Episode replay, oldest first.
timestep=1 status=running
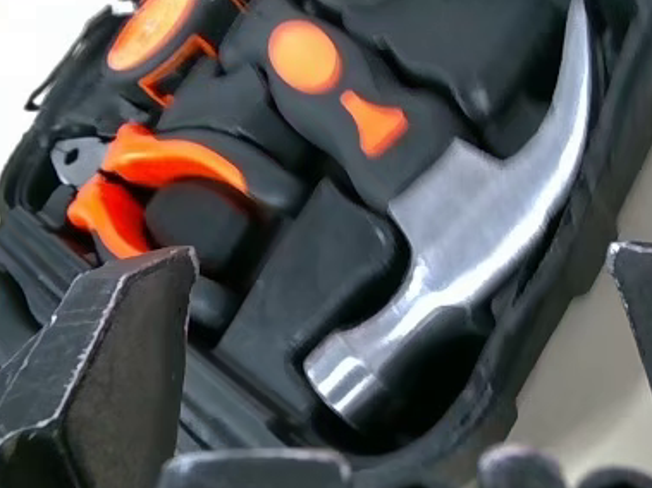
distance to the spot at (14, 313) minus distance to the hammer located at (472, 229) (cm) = 9.6
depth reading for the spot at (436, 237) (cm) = 14.7
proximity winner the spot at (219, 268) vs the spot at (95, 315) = spot at (95, 315)
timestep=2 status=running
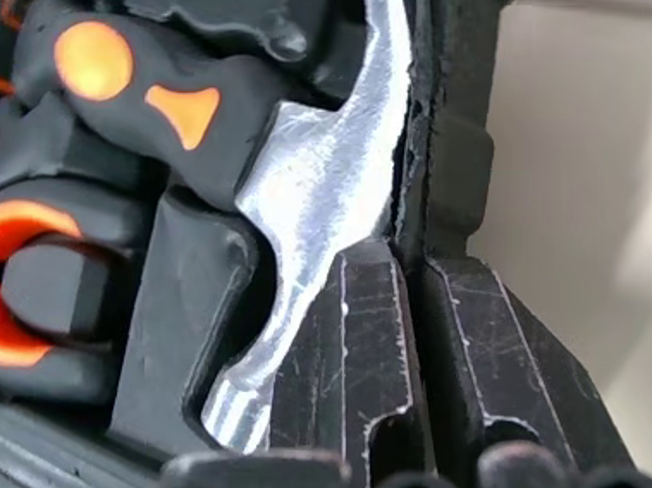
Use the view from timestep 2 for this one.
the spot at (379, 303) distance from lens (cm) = 7.6
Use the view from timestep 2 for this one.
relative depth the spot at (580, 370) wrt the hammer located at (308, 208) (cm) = -4.8
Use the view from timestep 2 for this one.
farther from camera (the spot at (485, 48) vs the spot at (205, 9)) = spot at (205, 9)
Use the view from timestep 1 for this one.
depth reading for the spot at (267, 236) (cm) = 19.0
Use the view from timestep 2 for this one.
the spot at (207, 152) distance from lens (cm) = 13.8
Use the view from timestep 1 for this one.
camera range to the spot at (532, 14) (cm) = 15.8
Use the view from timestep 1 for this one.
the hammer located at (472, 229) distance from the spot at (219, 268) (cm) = 7.9
